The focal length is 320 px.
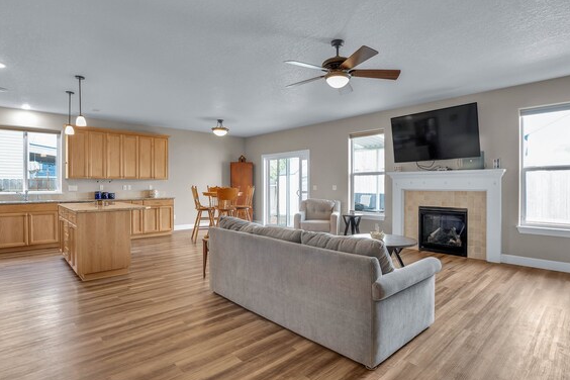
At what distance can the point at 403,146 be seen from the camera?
18.9 feet

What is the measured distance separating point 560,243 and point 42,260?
7.67m

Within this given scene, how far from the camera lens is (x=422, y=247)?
5.69 metres

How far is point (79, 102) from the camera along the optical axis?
550 centimetres

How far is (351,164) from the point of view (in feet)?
22.8

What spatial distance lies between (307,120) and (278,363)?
5776 millimetres

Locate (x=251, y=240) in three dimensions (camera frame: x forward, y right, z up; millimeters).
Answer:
(2923, -310, -457)

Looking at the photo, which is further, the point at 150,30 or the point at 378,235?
the point at 378,235

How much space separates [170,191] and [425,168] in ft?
19.9

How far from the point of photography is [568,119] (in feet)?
14.2

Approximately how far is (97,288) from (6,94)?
3814 mm

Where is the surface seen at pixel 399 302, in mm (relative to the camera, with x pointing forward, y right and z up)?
(2248, 813, -795)

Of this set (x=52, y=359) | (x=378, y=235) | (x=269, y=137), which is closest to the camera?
(x=52, y=359)

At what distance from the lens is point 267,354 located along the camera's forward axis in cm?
231

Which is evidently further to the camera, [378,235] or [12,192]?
[12,192]

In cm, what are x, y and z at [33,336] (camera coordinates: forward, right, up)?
(259, -201, -117)

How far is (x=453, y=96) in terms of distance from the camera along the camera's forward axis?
5.22 m

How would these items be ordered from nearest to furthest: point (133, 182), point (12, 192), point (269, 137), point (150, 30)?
point (150, 30) < point (12, 192) < point (133, 182) < point (269, 137)

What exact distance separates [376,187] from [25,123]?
7112 millimetres

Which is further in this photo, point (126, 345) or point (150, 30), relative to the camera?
point (150, 30)

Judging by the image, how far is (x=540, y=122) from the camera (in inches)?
179

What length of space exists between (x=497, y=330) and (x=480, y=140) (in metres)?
3.35

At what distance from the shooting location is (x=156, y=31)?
3.00 m
